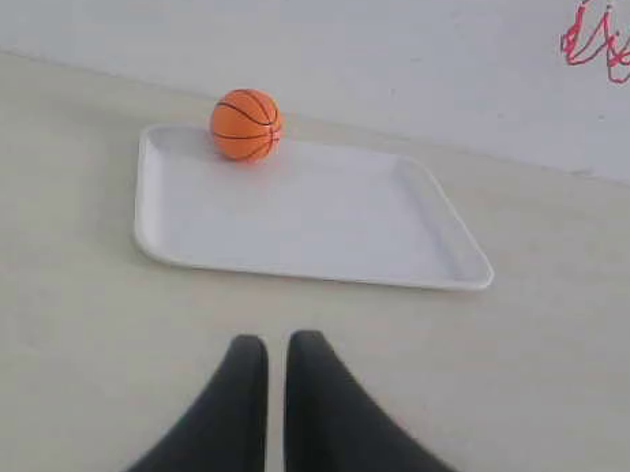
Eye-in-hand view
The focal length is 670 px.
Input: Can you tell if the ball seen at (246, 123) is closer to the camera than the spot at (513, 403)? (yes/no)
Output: no
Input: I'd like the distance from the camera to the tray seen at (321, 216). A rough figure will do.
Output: 52 centimeters
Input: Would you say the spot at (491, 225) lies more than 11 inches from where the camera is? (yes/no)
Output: yes
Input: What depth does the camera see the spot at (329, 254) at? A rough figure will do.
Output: 48 centimeters
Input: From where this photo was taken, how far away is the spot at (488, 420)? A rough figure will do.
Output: 39 centimeters
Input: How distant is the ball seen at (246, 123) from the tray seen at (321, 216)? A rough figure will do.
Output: 9 centimeters
